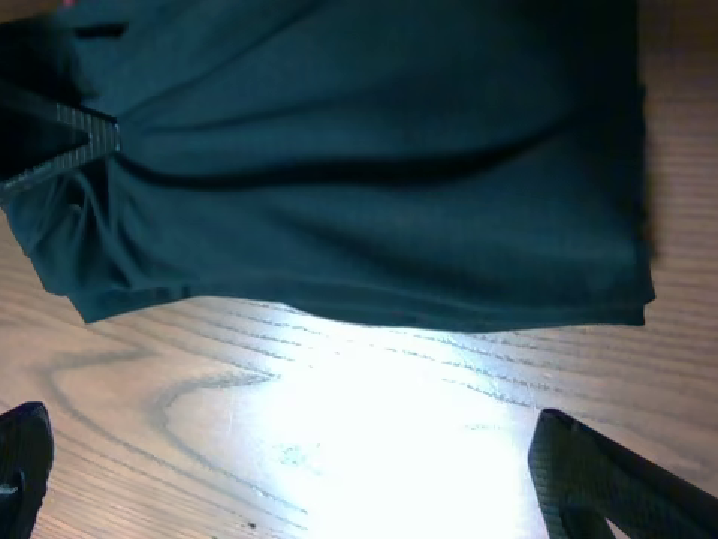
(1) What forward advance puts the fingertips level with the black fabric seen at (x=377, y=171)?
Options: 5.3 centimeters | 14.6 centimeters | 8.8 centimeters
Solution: 14.6 centimeters
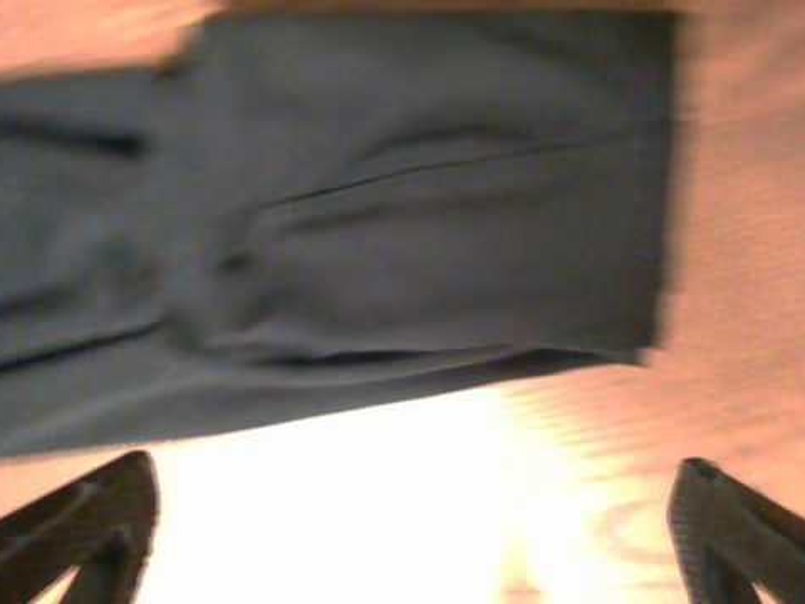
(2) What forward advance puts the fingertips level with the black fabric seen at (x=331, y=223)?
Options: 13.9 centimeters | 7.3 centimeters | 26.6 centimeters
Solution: 13.9 centimeters
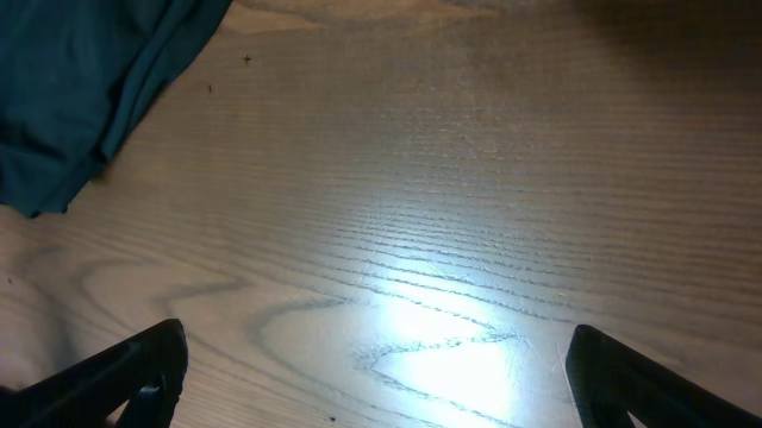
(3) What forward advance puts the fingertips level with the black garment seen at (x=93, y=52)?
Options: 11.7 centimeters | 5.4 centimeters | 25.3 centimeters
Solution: 25.3 centimeters
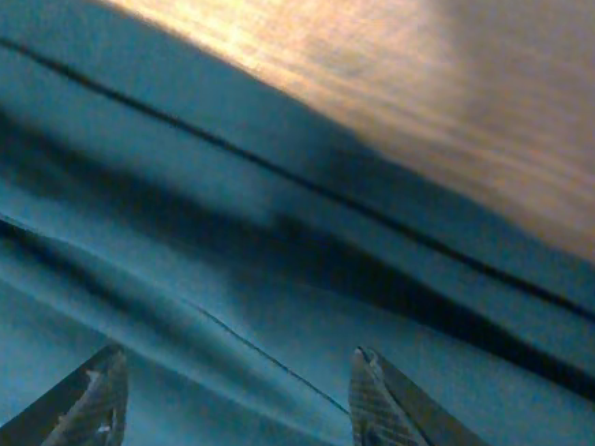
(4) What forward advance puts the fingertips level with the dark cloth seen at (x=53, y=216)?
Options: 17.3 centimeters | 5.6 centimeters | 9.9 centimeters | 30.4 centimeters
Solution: 9.9 centimeters
